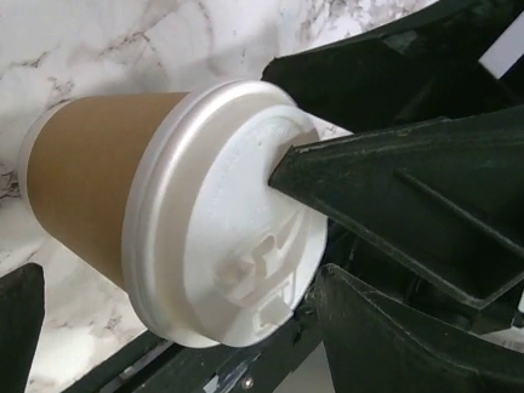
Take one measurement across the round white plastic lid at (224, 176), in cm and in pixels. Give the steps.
True span ≈ 7.8 cm
Edges: (224, 84), (224, 343)
Apparent span = 343 - 84 = 259 px
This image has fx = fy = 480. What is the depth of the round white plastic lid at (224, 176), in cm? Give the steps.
Depth = focal length × true span / apparent span = 480 × 7.8 / 259 = 14.5 cm
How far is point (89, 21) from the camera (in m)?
0.199
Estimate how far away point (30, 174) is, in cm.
18.5
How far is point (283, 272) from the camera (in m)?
0.167
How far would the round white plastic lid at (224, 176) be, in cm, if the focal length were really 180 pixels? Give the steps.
Depth = focal length × true span / apparent span = 180 × 7.8 / 259 = 5.4 cm
